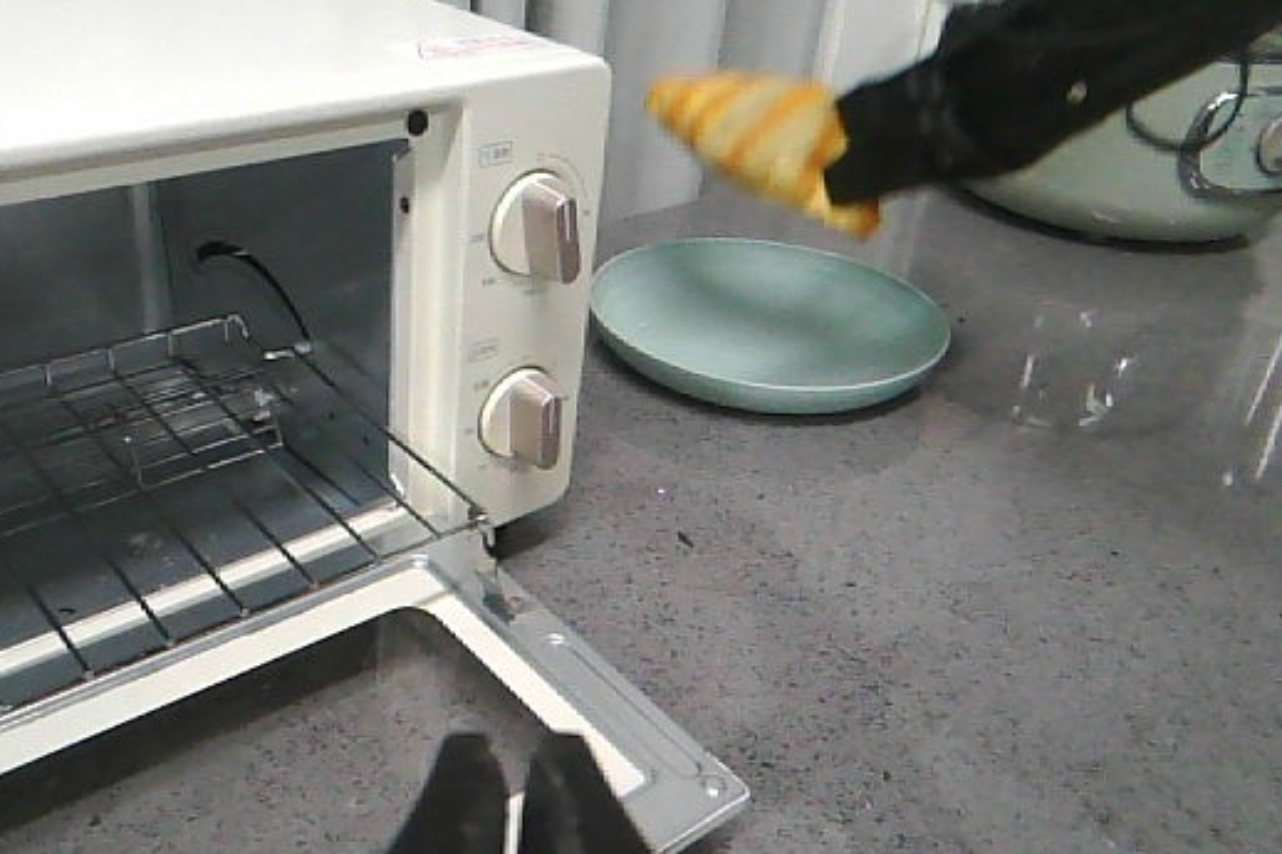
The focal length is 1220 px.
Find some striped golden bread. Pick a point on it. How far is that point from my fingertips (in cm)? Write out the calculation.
Where the fingertips would meet: at (514, 822), depth: about 11.6 cm
Striped golden bread: at (768, 129), depth: about 58.0 cm
Forward = object depth - fingertip depth = 58.0 - 11.6 = 46.4 cm
Right of the fingertips: about 11.9 cm
Down from the fingertips: about -19.7 cm
Distance = sqrt(forward^2 + right^2 + down^2) = sqrt(46.4^2 + 11.9^2 + (-19.7)^2) = 51.8 cm
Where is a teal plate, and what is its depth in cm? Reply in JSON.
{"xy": [746, 325], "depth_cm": 69.4}
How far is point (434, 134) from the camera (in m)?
0.374
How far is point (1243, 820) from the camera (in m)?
0.403
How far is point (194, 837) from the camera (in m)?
0.377
